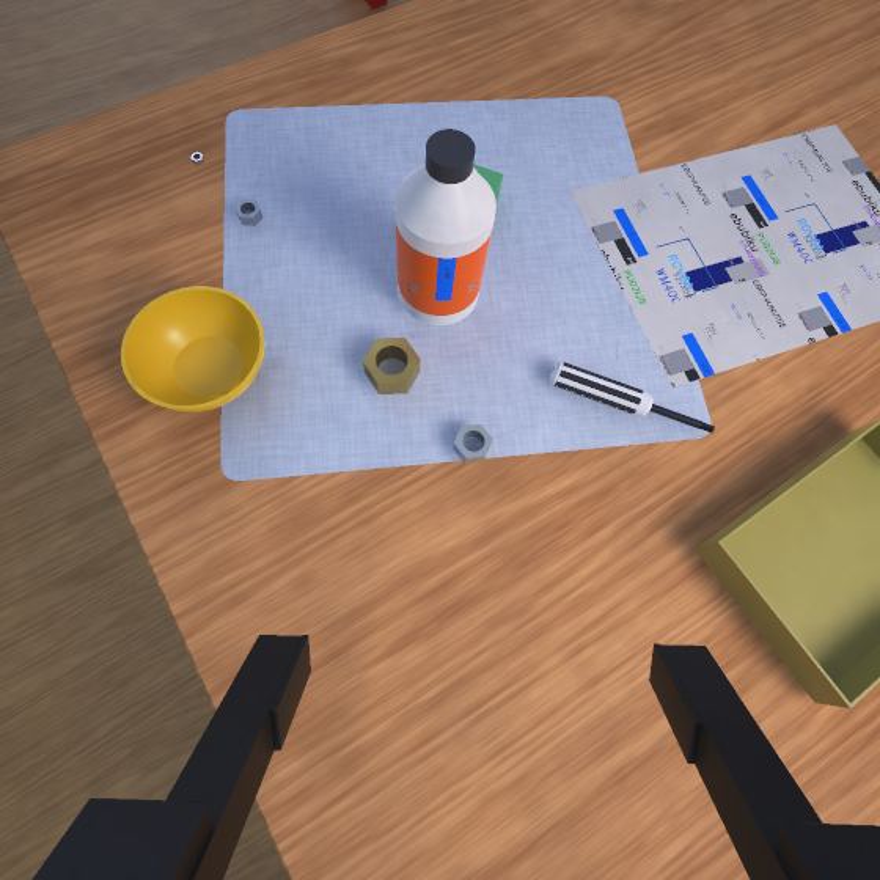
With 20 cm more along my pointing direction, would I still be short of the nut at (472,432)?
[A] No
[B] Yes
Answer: B
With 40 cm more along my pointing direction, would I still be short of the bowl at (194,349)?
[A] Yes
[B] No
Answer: B
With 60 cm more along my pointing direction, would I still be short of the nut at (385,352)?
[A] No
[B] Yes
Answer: A
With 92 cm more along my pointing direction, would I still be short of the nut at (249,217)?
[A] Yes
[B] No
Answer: B
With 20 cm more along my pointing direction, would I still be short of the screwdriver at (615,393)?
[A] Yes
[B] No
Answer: A
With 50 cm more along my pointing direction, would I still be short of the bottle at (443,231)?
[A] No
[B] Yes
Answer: A
